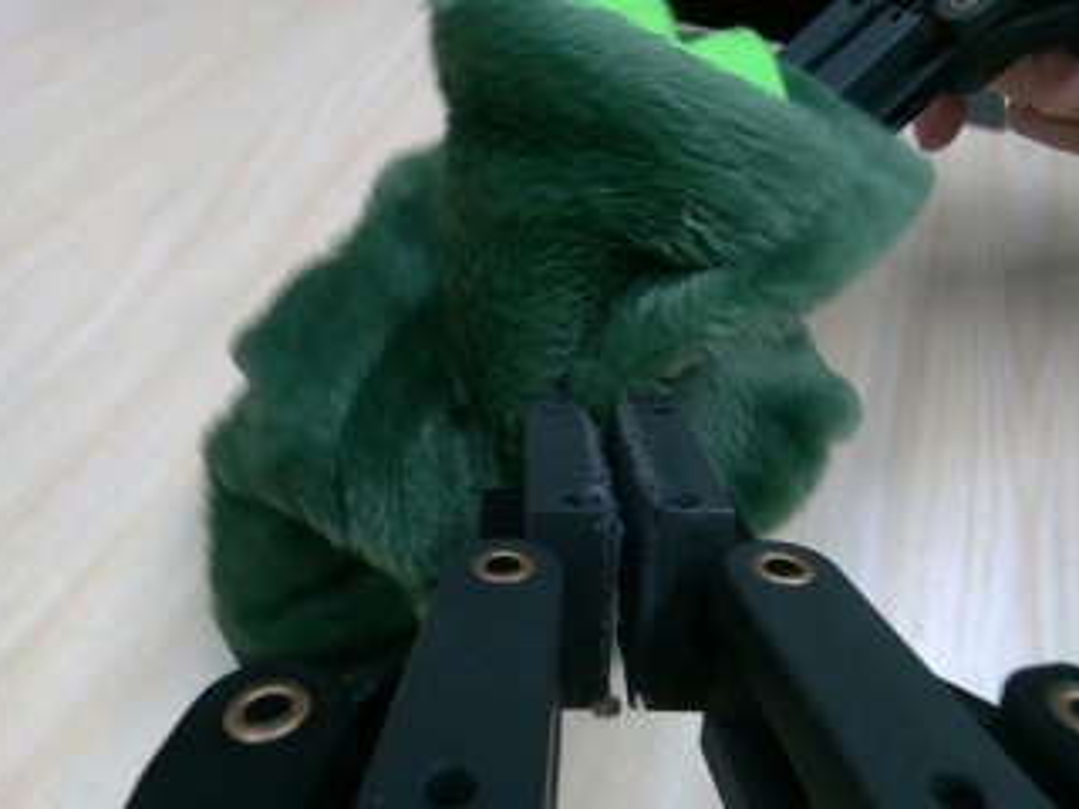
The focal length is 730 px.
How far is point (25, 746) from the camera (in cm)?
15.3
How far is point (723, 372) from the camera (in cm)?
12.7
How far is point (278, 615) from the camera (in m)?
0.148
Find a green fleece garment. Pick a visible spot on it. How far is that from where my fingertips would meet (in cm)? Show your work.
Where the fingertips would meet: pixel (599, 446), depth ≈ 11.2 cm
Green fleece garment: pixel (595, 254), depth ≈ 11.0 cm
Ahead = object depth - fingertip depth = 11.0 - 11.2 = -0.2 cm
Right of the fingertips ≈ -0.1 cm
Down from the fingertips ≈ -2.9 cm
Total distance = sqrt(ahead^2 + right^2 + down^2) = sqrt((-0.2)^2 + (-0.1)^2 + (-2.9)^2) = 2.9 cm
